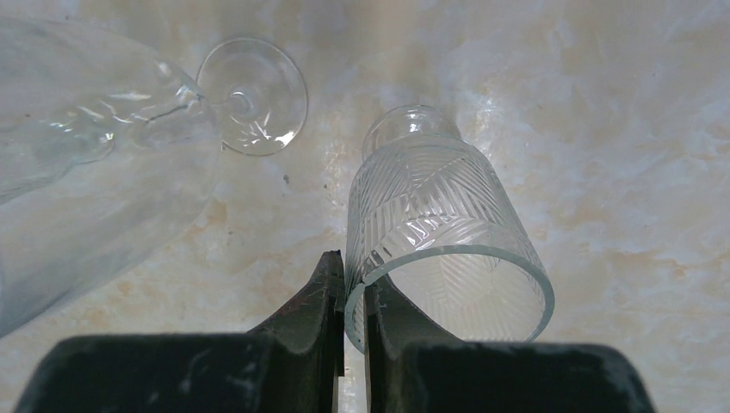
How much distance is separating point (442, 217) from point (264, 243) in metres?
0.178

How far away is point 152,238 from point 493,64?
0.256m

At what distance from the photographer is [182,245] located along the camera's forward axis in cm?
27.0

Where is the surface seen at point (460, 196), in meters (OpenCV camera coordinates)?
(0.031, -0.004, 0.120)

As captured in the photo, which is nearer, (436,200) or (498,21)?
(436,200)

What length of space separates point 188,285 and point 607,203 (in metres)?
0.296

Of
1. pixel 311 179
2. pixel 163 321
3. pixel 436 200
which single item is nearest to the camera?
pixel 436 200

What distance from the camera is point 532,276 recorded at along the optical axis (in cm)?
11.2

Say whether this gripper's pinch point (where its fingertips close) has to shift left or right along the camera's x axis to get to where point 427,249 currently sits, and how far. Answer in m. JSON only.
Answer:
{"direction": "right", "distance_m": 0.021}

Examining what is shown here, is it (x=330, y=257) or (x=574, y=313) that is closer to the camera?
(x=330, y=257)

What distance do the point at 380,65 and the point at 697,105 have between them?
17.4 centimetres

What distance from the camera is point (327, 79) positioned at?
215 mm

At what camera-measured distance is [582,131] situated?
0.693 feet

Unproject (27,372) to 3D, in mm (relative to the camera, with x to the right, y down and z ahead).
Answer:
(-316, 152, 344)

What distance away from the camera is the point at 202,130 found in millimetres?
235

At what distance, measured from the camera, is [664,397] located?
0.279 meters

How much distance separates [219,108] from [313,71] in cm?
6.4

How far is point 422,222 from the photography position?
4.38 inches

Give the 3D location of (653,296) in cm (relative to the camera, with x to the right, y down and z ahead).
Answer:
(19.4, 5.9, 24.7)

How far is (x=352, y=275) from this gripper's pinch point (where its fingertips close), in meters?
0.031

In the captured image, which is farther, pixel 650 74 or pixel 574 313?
pixel 574 313

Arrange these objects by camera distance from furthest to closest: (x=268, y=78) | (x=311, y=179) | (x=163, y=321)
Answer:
(x=163, y=321) → (x=311, y=179) → (x=268, y=78)

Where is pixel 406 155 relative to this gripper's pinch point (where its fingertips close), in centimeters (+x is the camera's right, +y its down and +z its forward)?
(2.0, -4.1, -0.7)

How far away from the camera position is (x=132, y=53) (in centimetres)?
21.9

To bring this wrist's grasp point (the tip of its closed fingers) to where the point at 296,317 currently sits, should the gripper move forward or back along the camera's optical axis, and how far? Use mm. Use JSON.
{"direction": "back", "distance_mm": 65}

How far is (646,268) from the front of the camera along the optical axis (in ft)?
0.786

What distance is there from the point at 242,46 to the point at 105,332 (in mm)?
270
